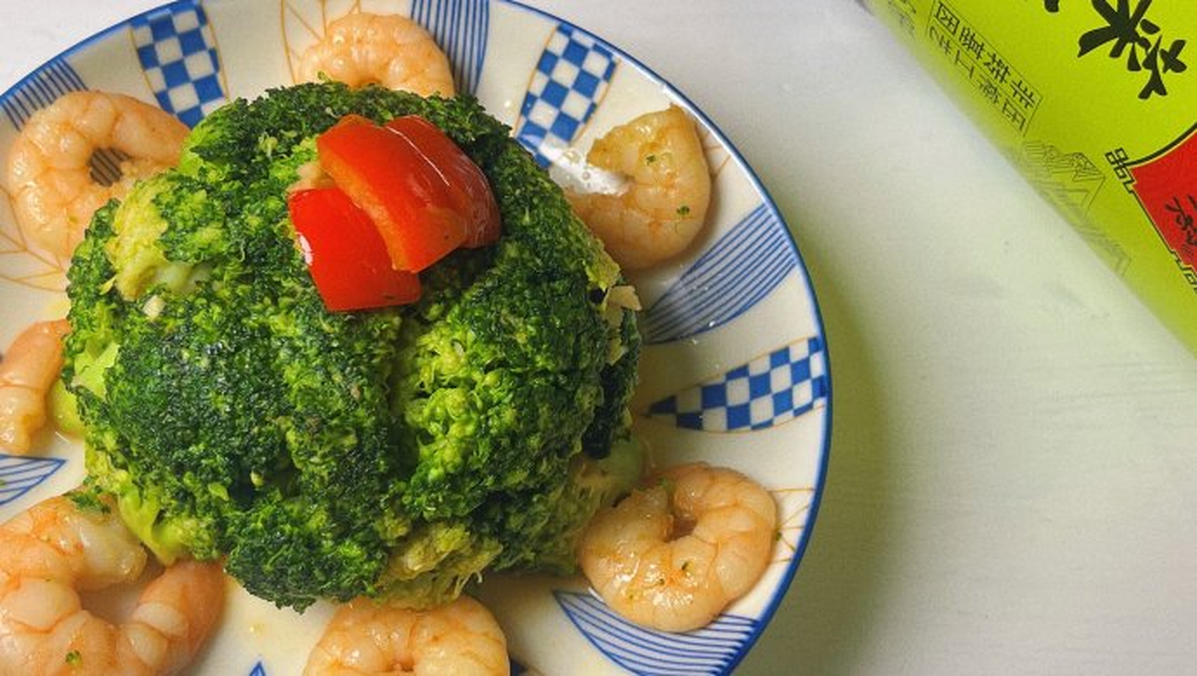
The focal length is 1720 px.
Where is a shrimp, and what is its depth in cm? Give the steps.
Pixel: (680, 546)
Edges: (595, 586), (774, 503)
Apparent size = √((774 − 595)² + (586 − 503)²) = 197 px
True size ≈ 4.3 cm
Distance from the camera = focal length × true size / apparent size = 1720 × 4.3 / 197 = 37.5 cm
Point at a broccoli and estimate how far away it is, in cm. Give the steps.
Pixel: (349, 385)
Edges: (73, 307), (630, 442)
Apparent size = √((630 − 73)² + (442 − 307)²) = 573 px
True size ≈ 12.0 cm
Distance from the camera = focal length × true size / apparent size = 1720 × 12.0 / 573 = 36.0 cm
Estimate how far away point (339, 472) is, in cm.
35.0
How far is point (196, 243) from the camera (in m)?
0.36
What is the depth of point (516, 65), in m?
0.43
